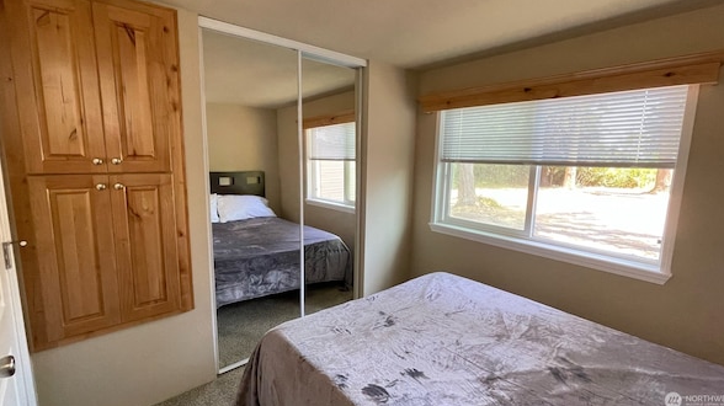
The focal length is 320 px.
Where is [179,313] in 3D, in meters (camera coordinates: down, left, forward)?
(0.65, 1.08, 1.83)

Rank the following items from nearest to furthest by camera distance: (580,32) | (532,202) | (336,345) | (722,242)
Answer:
(336,345) → (722,242) → (580,32) → (532,202)

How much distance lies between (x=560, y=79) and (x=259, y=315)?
2860 millimetres

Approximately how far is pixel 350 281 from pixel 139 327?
167 cm

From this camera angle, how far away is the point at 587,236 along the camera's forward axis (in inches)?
84.4

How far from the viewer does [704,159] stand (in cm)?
168

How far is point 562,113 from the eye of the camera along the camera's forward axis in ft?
7.02

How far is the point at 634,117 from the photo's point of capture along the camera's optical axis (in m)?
1.87

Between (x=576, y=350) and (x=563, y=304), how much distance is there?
2.80ft

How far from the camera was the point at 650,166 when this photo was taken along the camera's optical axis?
1.83 metres

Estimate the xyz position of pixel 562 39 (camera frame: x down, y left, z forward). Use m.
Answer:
(-1.06, -1.29, 2.06)

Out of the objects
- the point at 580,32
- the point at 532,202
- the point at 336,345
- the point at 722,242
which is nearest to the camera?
the point at 336,345

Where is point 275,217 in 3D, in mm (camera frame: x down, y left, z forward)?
(113, 701, 2520)

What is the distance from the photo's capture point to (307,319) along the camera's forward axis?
1.60 metres

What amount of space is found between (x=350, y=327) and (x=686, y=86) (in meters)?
2.16

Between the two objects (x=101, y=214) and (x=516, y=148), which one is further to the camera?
(x=516, y=148)

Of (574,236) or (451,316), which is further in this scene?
(574,236)

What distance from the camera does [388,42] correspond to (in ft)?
7.09

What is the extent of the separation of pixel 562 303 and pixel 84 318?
2.82 m

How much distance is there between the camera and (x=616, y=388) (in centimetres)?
122

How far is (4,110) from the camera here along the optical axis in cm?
127

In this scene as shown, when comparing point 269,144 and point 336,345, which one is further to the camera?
point 269,144

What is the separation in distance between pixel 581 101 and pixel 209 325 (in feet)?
9.07
